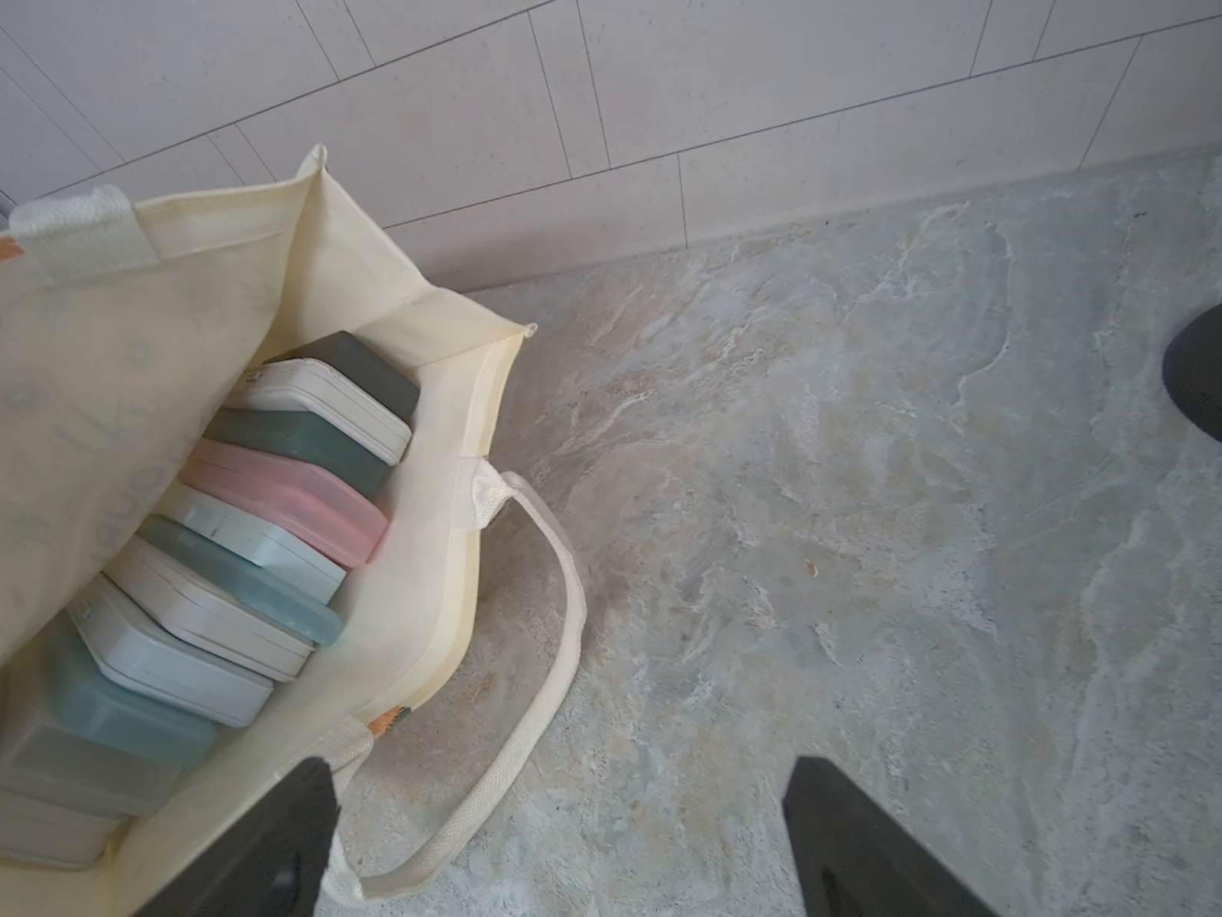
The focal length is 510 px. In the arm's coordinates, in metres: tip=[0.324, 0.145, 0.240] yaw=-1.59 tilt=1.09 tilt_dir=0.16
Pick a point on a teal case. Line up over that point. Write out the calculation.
Teal case: at (294, 434)
Going straight down, the gripper lands at: (700, 829)
Error right in the picture ≈ -0.184 m
Error up in the picture ≈ 0.171 m
Picture right, in the arm's axes = (cos(yaw), sin(yaw)) = (cos(-1.59), sin(-1.59)) = (-0.019, -1.000)
Picture up, in the arm's axes = (-sin(yaw), cos(yaw)) = (1.000, -0.019)
Move = error right × picture right + error up × picture up = -0.184 × (-0.019, -1.000) + 0.171 × (1.000, -0.019) = (0.174, 0.181) m
New position = tip + move = (0.324, 0.145) + (0.174, 0.181) = (0.498, 0.326) m
Distance to move = √(0.174² + 0.181²) = 0.251 m
Lined up already (within 0.02 m)? 0.251 ≥ 0.02, so no
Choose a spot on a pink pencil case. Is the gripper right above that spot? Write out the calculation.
Pink pencil case: at (279, 488)
Going straight down, the gripper lands at: (700, 829)
Error right in the picture ≈ -0.188 m
Error up in the picture ≈ 0.141 m
Picture right, in the arm's axes = (cos(yaw), sin(yaw)) = (cos(-1.59), sin(-1.59)) = (-0.019, -1.000)
Picture up, in the arm's axes = (-sin(yaw), cos(yaw)) = (1.000, -0.019)
Move = error right × picture right + error up × picture up = -0.188 × (-0.019, -1.000) + 0.141 × (1.000, -0.019) = (0.145, 0.185) m
New position = tip + move = (0.324, 0.145) + (0.145, 0.185) = (0.469, 0.330) m
Distance to move = √(0.145² + 0.185²) = 0.235 m
Lined up (within 0.02 m)? 0.235 ≥ 0.02, so no
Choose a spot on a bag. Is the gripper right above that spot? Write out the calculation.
Bag: at (95, 322)
Going straight down, the gripper lands at: (700, 829)
Error right in the picture ≈ -0.201 m
Error up in the picture ≈ 0.161 m
Picture right, in the arm's axes = (cos(yaw), sin(yaw)) = (cos(-1.59), sin(-1.59)) = (-0.019, -1.000)
Picture up, in the arm's axes = (-sin(yaw), cos(yaw)) = (1.000, -0.019)
Move = error right × picture right + error up × picture up = -0.201 × (-0.019, -1.000) + 0.161 × (1.000, -0.019) = (0.165, 0.198) m
New position = tip + move = (0.324, 0.145) + (0.165, 0.198) = (0.489, 0.343) m
Distance to move = √(0.165² + 0.198²) = 0.258 m
Lined up (within 0.02 m)? 0.258 ≥ 0.02, so no
